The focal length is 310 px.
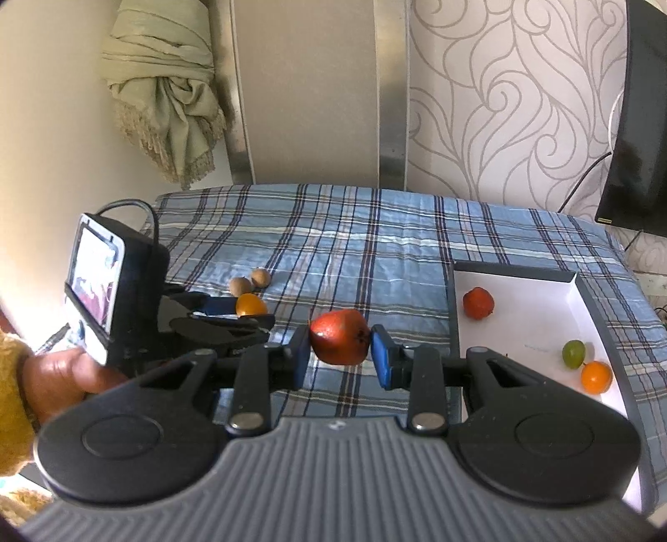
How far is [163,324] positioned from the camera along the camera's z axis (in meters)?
0.173

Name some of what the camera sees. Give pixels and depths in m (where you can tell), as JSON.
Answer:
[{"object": "red fruit", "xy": [339, 335], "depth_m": 0.130}, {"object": "white-lined box", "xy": [537, 308], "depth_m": 0.305}, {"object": "yellow sleeve", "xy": [12, 400]}]

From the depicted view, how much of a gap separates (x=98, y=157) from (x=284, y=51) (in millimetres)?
420

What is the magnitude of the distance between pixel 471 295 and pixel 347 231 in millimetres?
224

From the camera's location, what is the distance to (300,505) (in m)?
0.035

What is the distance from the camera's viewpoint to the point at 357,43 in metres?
0.468

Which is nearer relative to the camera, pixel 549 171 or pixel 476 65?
pixel 476 65

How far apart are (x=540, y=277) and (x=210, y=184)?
2.273 feet

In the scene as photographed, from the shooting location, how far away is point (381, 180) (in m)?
0.610

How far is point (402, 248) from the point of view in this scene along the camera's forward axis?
42.7 centimetres

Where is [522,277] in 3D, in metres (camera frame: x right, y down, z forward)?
(0.220, 0.026, 0.324)

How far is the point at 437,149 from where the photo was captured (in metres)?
0.604

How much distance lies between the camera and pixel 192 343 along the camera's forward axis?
17.2 centimetres

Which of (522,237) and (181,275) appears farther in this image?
(522,237)

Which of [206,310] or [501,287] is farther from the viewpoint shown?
[501,287]

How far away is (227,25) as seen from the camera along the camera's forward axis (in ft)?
1.538

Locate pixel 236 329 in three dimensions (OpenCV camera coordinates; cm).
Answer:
(-7.6, 5.5, 21.8)

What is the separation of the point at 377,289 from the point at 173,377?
30.4 centimetres
